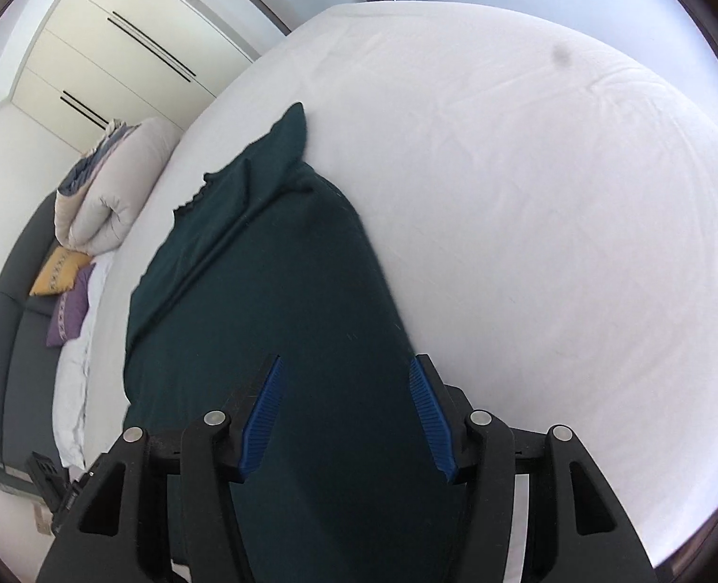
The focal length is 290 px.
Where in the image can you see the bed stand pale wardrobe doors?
(118, 43)

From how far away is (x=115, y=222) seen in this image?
1.01 m

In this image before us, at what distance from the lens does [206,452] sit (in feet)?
0.20

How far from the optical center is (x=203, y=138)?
899 mm

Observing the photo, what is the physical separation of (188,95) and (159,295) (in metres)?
2.45

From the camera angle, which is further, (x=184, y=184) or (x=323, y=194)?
(x=184, y=184)

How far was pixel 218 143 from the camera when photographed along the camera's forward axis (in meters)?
0.73

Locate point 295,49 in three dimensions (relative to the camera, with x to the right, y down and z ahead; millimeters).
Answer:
(-224, -909, 797)

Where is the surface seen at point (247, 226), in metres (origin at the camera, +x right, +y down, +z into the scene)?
(-0.133, -0.078, 0.328)

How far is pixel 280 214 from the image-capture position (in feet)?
0.98

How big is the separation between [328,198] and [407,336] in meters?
0.15

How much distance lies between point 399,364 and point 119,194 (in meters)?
1.55

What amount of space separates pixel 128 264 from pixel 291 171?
1.08 meters

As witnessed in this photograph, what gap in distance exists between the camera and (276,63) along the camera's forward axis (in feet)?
2.70

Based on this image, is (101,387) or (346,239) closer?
(346,239)

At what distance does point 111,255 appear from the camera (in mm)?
1147

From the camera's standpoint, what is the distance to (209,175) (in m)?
0.49

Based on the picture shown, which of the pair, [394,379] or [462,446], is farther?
[394,379]
